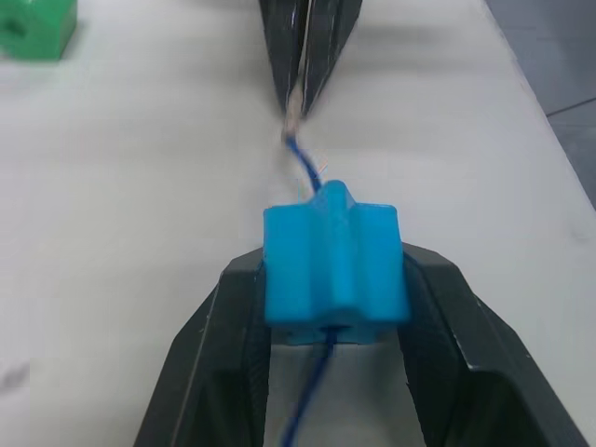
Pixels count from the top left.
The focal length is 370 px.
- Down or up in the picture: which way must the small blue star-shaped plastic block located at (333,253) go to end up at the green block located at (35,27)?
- up
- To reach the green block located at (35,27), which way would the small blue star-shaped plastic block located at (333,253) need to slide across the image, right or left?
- left
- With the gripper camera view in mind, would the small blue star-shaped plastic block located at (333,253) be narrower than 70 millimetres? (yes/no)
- yes
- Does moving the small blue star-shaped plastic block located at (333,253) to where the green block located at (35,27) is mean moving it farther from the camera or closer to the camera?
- farther
